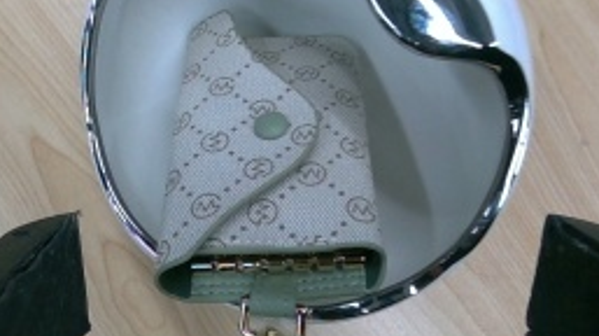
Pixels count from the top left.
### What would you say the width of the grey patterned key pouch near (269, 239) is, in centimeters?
6.0 centimeters or so.

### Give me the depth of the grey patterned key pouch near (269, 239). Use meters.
It's roughly 0.136 meters from the lens.

